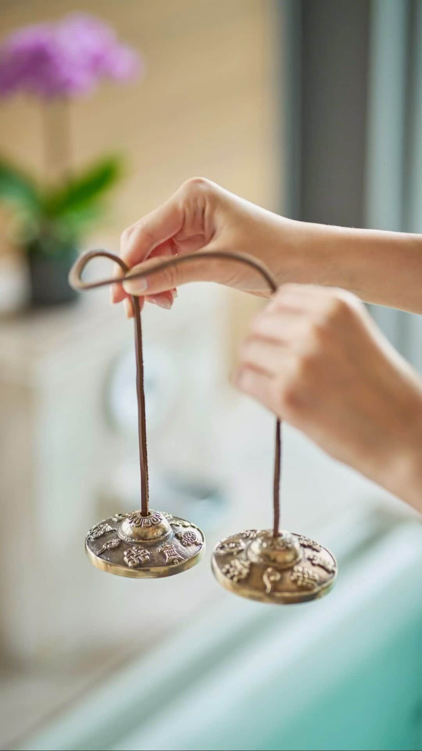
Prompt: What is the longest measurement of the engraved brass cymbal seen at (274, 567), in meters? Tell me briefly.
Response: Roughly 0.070 m.

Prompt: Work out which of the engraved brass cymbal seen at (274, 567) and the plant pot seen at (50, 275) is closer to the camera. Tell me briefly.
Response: The engraved brass cymbal is nearer the lens.

